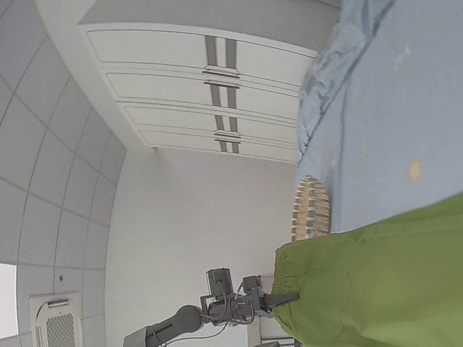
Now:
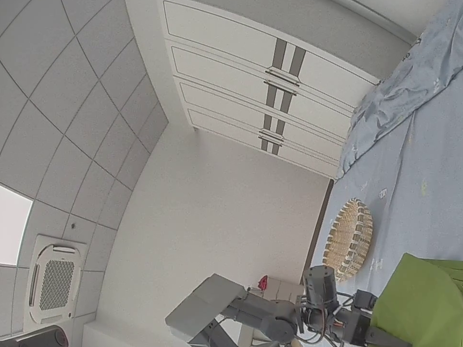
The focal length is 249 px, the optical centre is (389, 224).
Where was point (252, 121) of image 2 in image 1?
[205, 125]
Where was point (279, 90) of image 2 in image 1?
[221, 87]
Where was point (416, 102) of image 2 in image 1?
[348, 63]
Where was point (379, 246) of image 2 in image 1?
[335, 217]
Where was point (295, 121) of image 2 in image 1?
[246, 115]
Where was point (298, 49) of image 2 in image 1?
[229, 41]
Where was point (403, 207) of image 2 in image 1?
[349, 172]
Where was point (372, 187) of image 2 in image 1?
[325, 161]
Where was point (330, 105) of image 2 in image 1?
[276, 89]
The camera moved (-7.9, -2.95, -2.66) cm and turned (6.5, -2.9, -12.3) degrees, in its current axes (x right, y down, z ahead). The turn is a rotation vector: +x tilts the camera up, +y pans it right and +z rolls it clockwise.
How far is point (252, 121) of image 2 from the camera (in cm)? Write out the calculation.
Same point in image 1: (205, 125)
Lens distortion: too large to triangulate
Estimated depth ≈ 193.6 cm
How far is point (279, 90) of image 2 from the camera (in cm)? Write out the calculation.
Same point in image 1: (221, 87)
Lens distortion: too large to triangulate
Estimated depth ≈ 153.2 cm
